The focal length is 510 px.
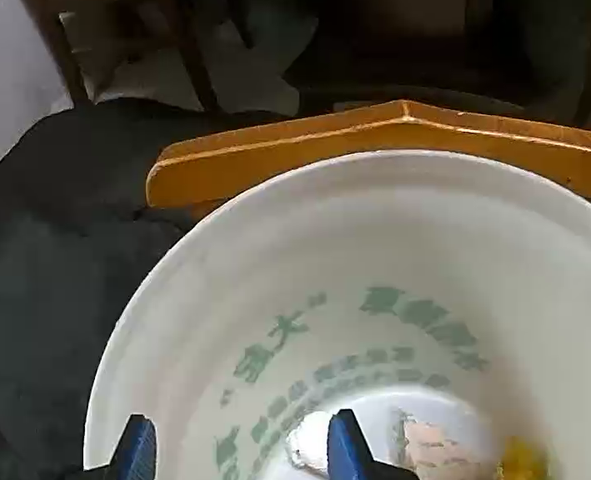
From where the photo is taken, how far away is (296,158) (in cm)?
27.6

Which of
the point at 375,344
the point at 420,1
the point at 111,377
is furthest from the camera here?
the point at 420,1

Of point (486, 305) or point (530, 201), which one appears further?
point (486, 305)

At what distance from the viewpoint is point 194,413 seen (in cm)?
26.0

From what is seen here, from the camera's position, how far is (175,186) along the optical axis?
0.941 ft

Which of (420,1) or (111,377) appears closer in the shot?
(111,377)

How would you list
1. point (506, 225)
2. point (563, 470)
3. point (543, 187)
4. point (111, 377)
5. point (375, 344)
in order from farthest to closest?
point (375, 344) > point (563, 470) > point (506, 225) > point (543, 187) > point (111, 377)

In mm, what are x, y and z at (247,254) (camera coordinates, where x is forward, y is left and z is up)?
(253, 24, -7)

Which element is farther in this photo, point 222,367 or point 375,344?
point 375,344

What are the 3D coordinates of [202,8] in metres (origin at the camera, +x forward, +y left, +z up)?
(1.481, 0.273, 0.733)

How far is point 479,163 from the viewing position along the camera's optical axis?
23.1 cm

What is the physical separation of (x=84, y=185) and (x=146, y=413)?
811mm

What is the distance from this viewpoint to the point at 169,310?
8.88 inches

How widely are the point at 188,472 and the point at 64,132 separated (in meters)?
1.01

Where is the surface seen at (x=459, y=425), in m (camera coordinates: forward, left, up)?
(0.367, -0.131, -0.140)

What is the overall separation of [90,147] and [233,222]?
89.3cm

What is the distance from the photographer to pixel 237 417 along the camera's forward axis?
30.7 centimetres

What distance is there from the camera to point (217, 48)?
4.987ft

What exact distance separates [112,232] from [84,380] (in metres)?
0.25

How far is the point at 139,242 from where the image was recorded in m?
0.78

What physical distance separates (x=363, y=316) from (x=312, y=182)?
12.0 cm

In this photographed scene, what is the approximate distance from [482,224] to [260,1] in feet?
4.47

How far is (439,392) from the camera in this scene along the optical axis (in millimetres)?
387
